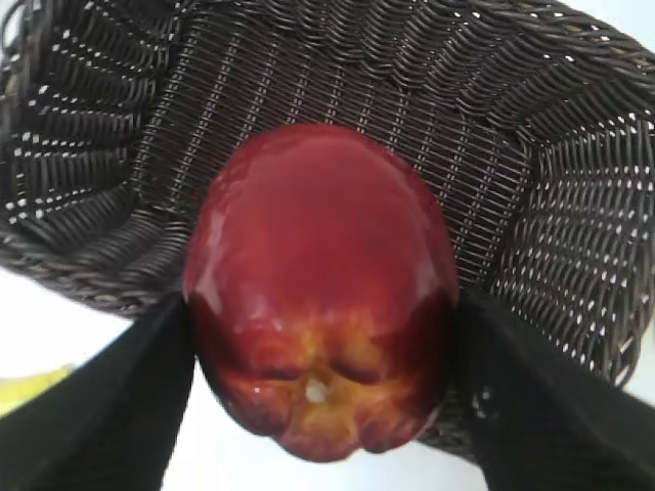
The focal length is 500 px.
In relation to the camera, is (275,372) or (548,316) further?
(548,316)

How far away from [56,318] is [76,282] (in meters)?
0.109

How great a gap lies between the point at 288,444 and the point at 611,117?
209 mm

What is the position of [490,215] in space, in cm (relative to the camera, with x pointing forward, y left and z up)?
(28.5, -9.1, 0.7)

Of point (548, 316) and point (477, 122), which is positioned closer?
point (548, 316)

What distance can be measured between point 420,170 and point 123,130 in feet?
0.533

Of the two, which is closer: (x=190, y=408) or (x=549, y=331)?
(x=549, y=331)

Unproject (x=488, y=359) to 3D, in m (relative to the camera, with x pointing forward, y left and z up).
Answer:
(0.102, -0.032, -0.027)

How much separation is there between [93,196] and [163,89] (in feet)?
0.222

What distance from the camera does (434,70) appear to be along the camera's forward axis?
256 mm

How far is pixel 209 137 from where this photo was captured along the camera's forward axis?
0.276m

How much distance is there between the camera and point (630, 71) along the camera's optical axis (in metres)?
0.212

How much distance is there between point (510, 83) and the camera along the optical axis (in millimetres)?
248

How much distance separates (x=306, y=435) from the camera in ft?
0.331

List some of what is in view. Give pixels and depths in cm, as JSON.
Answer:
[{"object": "basket", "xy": [573, 205], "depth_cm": 25.1}]

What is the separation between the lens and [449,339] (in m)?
0.116

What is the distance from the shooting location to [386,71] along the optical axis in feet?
0.872

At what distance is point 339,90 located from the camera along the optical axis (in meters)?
0.274
